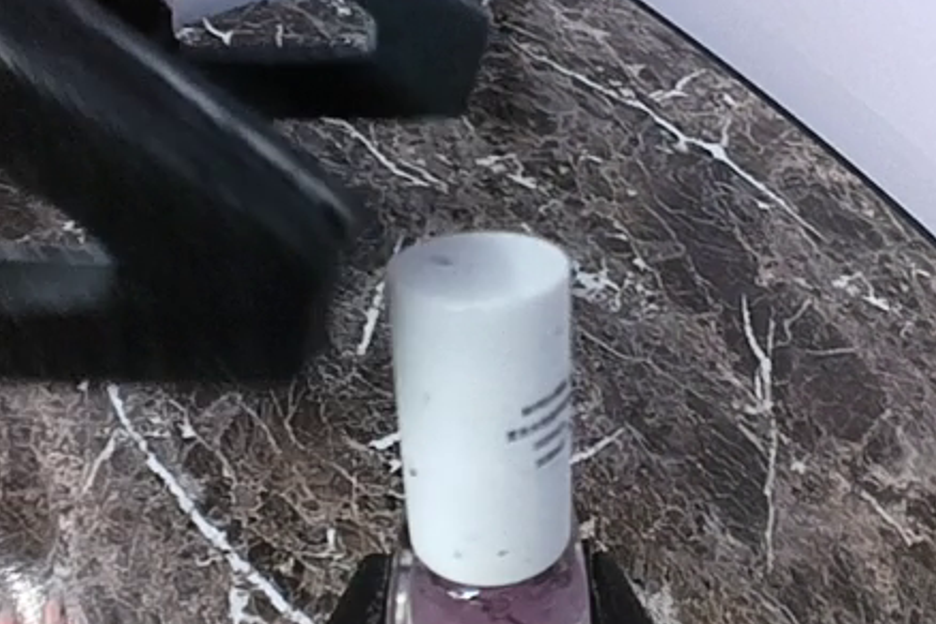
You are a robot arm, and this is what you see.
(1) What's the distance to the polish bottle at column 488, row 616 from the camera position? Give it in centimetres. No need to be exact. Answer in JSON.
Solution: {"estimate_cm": 6}
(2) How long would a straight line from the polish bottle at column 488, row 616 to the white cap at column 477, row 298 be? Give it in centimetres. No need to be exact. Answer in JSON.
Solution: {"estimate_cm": 3}
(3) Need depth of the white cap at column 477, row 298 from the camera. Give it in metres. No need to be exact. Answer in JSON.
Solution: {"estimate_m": 0.06}
